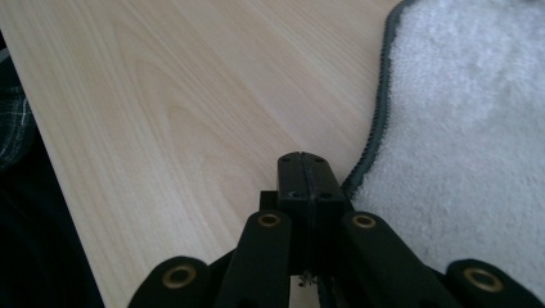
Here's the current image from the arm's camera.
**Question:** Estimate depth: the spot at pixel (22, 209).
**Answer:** 212 millimetres

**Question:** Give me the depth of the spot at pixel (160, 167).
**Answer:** 137 millimetres

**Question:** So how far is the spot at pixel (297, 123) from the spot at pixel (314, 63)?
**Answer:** 35 millimetres

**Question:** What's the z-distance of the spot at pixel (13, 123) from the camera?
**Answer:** 228 millimetres

